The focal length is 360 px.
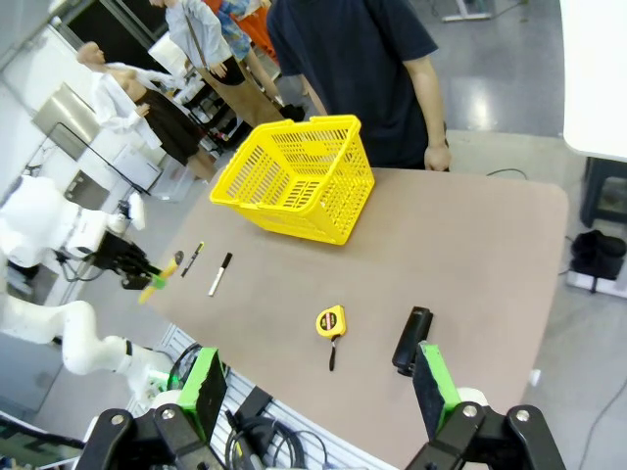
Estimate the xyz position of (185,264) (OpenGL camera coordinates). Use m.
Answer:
(-0.408, -0.062, -1.143)

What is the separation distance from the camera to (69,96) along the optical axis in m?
2.883

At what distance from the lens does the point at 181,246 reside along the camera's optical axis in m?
1.231

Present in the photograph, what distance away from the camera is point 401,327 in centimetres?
62.0

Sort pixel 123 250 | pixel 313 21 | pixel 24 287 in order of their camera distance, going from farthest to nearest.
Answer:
pixel 24 287, pixel 313 21, pixel 123 250

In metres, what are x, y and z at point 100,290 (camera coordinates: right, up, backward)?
(-2.150, -0.455, -3.257)

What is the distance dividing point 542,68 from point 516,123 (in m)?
0.545

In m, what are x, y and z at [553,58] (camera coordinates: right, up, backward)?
(1.557, 1.198, -1.660)

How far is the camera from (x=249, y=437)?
2.238 ft

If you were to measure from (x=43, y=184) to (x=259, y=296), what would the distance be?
0.554 m

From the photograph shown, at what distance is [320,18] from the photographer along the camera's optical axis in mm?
742

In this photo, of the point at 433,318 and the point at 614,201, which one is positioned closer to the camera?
the point at 433,318

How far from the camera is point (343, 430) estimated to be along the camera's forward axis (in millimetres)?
574

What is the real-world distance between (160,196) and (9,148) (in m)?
1.809

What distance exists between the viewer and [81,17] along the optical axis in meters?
2.756

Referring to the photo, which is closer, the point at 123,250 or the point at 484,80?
the point at 123,250

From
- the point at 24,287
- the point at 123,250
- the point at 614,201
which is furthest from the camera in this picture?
the point at 24,287

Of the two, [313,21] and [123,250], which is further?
[313,21]

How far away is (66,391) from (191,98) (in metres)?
2.907

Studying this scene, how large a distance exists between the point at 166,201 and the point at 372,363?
3.206 m

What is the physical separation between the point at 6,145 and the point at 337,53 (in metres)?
3.676

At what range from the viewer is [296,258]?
2.825 ft

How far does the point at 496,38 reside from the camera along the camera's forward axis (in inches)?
80.71
